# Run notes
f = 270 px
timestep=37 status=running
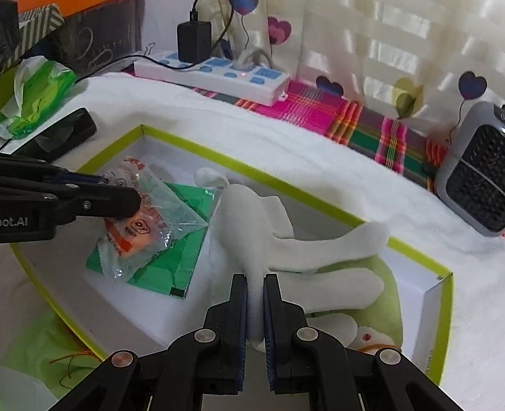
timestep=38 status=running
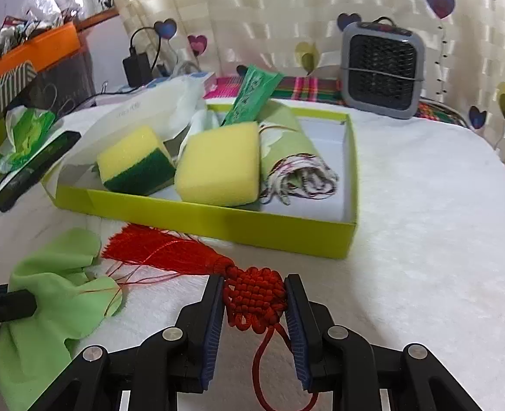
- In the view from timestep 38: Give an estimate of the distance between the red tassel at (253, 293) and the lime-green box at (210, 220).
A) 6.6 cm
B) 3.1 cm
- A
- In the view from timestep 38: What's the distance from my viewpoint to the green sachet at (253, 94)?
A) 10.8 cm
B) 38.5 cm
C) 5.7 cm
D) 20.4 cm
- D
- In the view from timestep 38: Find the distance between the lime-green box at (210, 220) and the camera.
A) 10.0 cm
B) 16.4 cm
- B
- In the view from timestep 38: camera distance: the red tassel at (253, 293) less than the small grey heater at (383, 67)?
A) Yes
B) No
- A
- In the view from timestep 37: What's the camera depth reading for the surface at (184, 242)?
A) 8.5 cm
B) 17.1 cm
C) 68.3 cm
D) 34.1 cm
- B
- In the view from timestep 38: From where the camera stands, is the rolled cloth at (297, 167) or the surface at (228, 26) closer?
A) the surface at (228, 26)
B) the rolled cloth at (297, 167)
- B
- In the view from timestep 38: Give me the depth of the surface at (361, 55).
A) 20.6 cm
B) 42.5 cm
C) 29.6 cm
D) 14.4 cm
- C
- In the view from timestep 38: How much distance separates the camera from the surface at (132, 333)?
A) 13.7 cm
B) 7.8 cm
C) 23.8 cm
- A
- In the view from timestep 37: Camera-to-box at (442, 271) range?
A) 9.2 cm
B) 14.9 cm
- B
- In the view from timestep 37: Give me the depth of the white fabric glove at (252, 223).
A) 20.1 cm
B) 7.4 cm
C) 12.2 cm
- C
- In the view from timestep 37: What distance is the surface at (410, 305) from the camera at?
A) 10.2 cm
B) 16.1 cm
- B
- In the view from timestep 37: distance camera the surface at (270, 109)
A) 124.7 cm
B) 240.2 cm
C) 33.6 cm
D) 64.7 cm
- C
